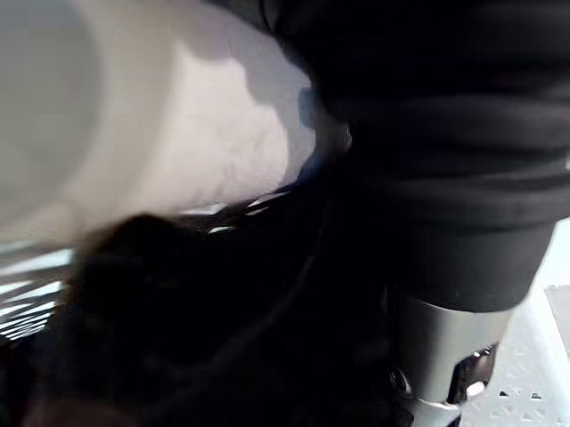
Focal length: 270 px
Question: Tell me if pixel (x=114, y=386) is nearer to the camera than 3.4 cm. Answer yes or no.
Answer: no

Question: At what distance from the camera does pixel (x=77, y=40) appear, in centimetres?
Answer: The camera is 4 cm from pixel (x=77, y=40).

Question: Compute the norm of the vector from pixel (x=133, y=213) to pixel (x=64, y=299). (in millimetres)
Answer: Around 34 mm, point to point.

